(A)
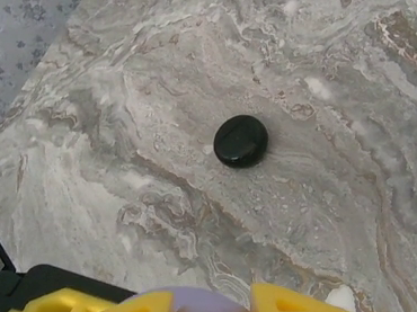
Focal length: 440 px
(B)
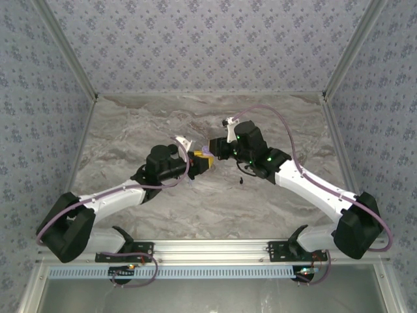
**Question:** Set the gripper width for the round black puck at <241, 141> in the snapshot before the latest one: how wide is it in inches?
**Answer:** 1.9

